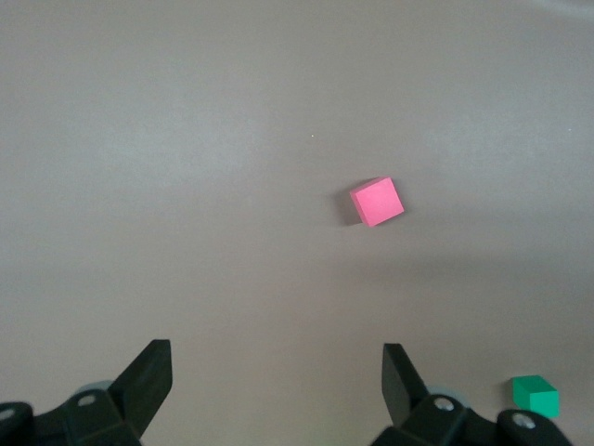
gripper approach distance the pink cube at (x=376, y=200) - 400mm
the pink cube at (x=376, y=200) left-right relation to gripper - Right
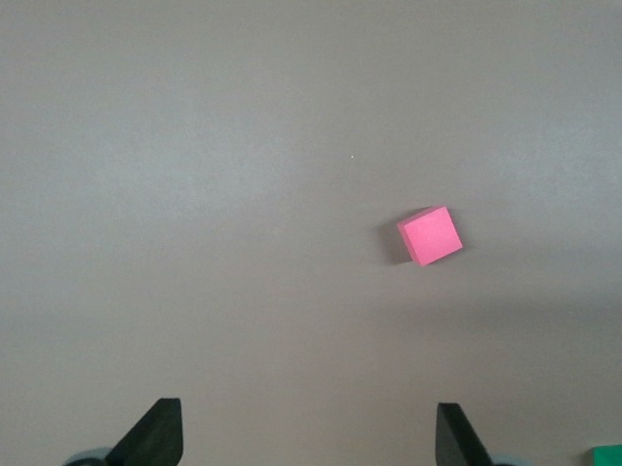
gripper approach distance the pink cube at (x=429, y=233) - 401mm
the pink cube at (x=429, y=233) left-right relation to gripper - Right
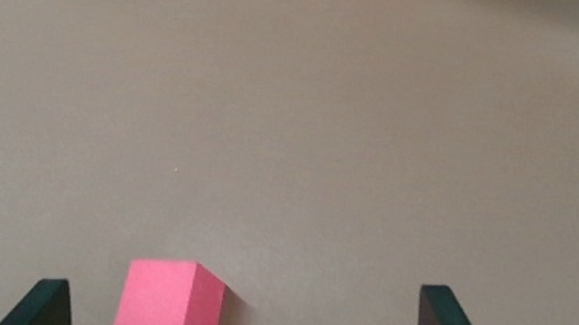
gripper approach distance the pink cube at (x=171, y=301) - 267mm
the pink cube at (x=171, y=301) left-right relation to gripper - Left
